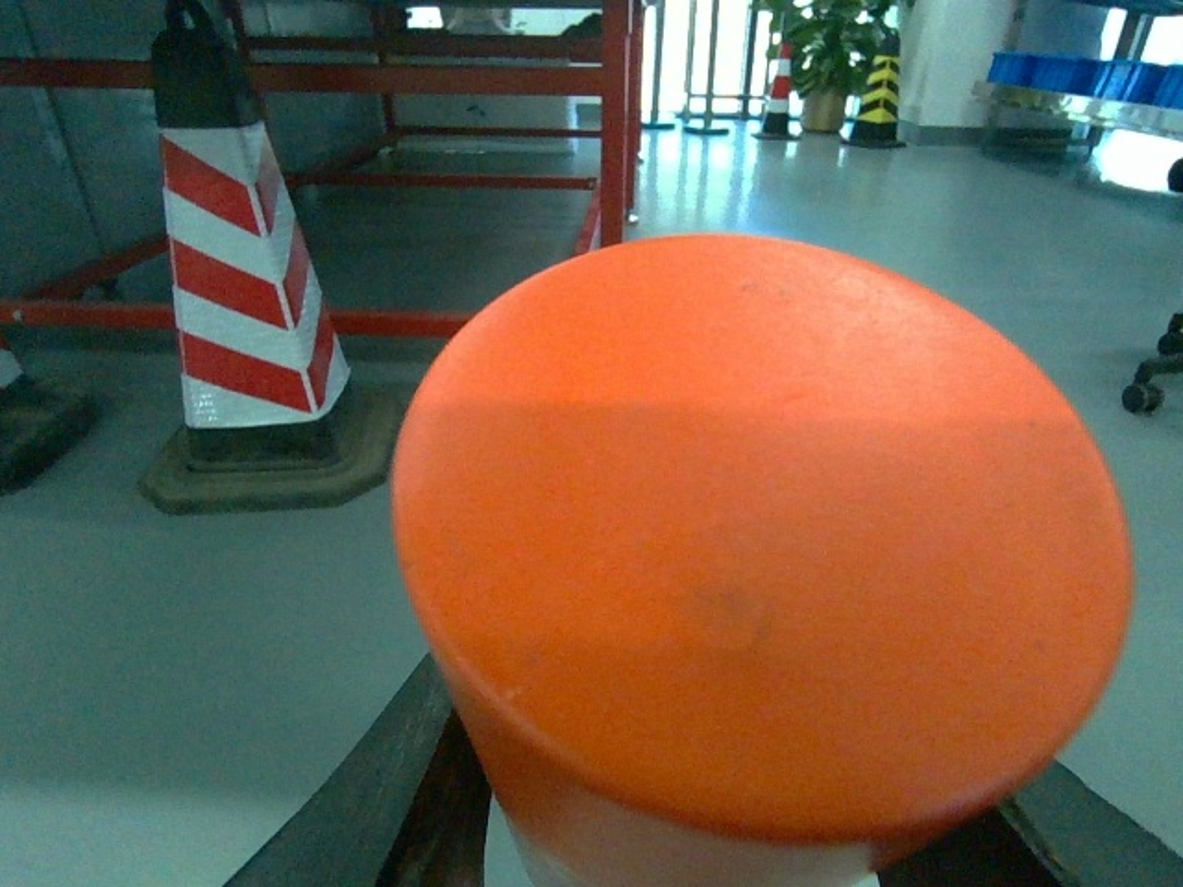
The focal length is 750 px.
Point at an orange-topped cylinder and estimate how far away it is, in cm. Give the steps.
Pixel: (766, 546)
Opposite edges: (627, 244), (901, 853)
Size in pixels = √((901 - 627)² + (853 - 244)²) = 668 px
True size ≈ 6.2 cm
Distance from the camera = focal length × true size / size in pixels = 750 × 6.2 / 668 = 7.0 cm
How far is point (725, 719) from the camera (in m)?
0.064
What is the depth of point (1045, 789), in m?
0.072
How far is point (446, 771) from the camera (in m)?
0.073
